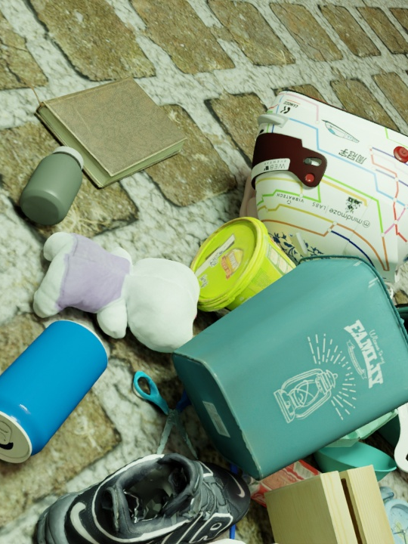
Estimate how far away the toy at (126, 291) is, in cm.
85.6
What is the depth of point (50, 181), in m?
0.86
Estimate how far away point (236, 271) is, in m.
0.92
